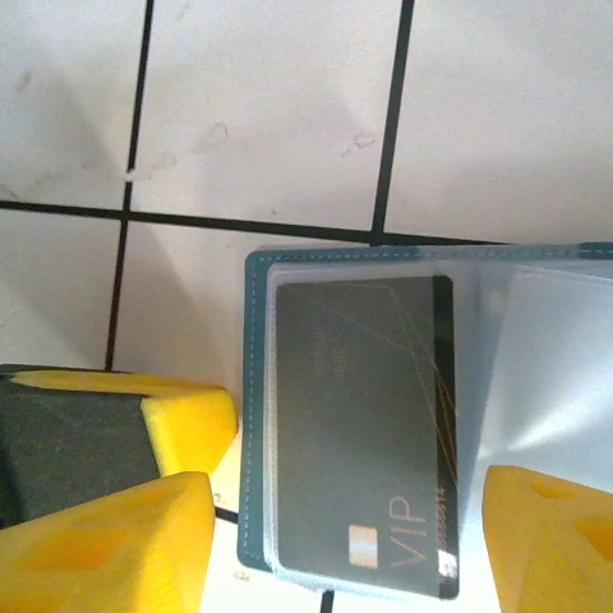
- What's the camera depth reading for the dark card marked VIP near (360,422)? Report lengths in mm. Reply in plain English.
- Close to 145 millimetres.
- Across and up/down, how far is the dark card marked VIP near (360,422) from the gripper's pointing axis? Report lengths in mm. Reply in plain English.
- To line the gripper up with the dark card marked VIP near (360,422) in its own frame, it should move 5 millimetres right and 21 millimetres down.
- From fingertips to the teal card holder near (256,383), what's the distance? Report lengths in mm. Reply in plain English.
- 74 millimetres from the fingertips.
